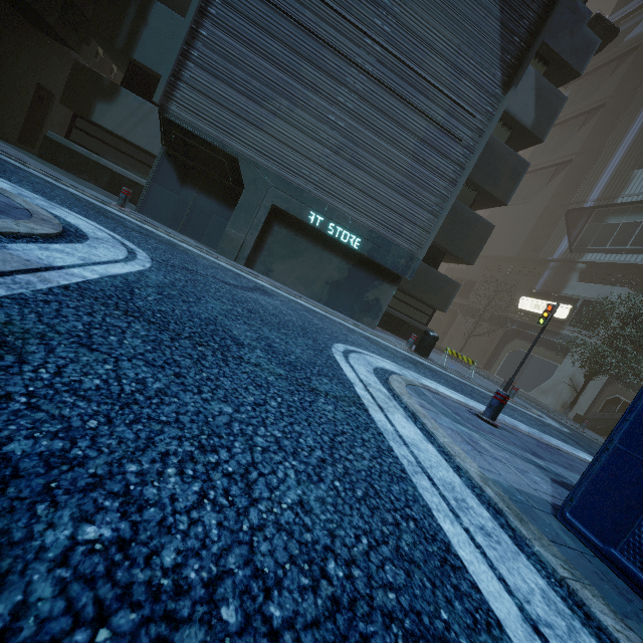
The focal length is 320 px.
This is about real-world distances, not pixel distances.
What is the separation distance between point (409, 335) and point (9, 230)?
46.3 ft

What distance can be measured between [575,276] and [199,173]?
30.6 meters

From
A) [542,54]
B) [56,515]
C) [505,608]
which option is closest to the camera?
[56,515]

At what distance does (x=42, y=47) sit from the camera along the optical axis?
12.2 meters

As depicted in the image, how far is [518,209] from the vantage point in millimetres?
37312

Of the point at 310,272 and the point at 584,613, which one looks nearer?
the point at 584,613

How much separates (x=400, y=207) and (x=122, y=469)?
11030 mm

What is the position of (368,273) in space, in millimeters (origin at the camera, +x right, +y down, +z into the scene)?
(1645, -1680, 11320)

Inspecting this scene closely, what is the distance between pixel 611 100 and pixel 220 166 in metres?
42.2

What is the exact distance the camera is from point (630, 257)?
935 inches

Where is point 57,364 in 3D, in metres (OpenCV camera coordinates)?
(-1.27, 0.21, 1.54)

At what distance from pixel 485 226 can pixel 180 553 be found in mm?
16490

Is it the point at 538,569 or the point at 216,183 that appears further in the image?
the point at 216,183

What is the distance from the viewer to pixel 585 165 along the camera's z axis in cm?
3130

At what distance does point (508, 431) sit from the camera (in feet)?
19.3

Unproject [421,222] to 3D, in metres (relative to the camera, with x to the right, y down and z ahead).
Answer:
(3.41, -3.38, 10.97)

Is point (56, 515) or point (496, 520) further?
point (496, 520)

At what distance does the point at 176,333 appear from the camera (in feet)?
8.58

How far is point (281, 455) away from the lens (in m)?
1.73

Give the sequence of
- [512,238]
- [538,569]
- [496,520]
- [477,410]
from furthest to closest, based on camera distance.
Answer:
[512,238] → [477,410] → [496,520] → [538,569]

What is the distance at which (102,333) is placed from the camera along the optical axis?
204 cm

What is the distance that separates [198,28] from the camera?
873 centimetres

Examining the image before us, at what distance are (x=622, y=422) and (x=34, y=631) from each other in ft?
12.3
